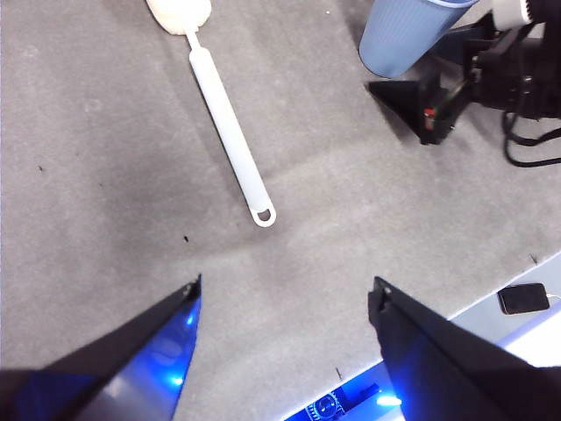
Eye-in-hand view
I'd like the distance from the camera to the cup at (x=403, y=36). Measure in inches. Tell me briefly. Somewhere near 14.3 in.
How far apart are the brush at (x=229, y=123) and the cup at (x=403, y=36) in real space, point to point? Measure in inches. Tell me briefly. 7.0 in
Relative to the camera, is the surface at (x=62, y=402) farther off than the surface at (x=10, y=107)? Nope.
